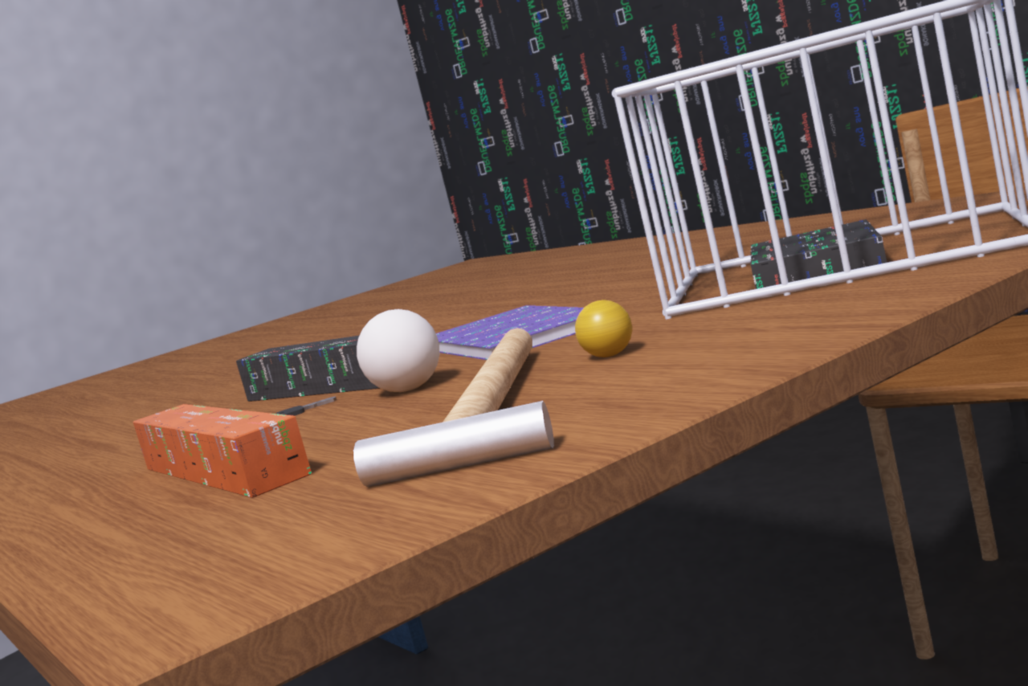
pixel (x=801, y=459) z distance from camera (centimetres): 295
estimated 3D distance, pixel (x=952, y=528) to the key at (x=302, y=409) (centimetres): 177
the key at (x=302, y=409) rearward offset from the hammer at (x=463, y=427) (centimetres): 31
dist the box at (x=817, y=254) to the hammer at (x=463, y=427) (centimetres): 44
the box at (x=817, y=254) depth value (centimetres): 94
